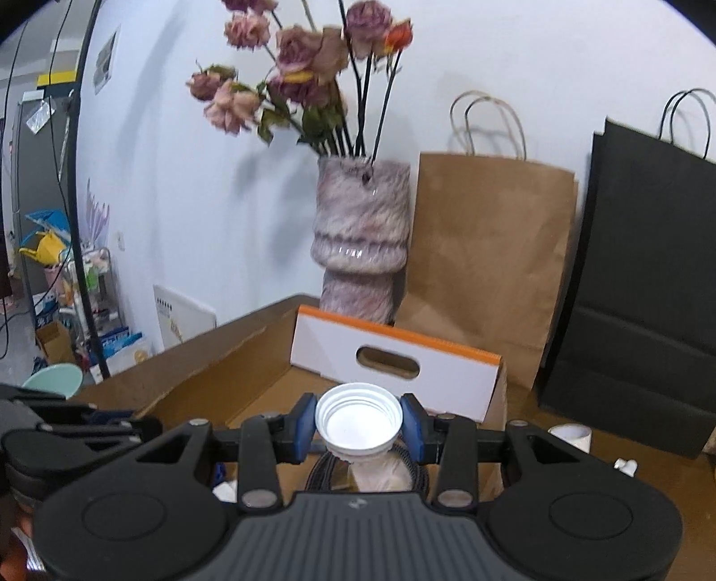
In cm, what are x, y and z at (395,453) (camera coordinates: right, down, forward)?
(2.7, 9.6, 23.0)

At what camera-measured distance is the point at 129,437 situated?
15.3 cm

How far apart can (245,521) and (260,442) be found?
3.2 centimetres

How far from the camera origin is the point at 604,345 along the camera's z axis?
28.5 cm

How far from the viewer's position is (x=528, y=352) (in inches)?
14.64

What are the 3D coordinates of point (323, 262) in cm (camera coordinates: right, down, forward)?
(-4.6, -7.9, 43.6)

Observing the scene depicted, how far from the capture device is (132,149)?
935 mm

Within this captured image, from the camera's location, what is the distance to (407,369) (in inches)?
13.75

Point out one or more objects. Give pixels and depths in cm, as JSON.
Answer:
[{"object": "white bottle", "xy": [358, 423], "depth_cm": 12.0}, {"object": "cardboard box", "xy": [251, 362], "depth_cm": 31.4}]

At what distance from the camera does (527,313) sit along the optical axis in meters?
0.36

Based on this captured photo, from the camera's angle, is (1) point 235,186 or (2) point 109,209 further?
(2) point 109,209

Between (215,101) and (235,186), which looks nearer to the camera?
(215,101)

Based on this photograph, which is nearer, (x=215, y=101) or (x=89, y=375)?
(x=215, y=101)

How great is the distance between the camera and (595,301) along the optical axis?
0.28m

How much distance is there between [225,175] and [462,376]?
0.69 meters

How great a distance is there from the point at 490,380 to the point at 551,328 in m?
0.15

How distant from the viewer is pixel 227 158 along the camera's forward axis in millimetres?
667

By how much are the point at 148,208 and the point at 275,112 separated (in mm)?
862
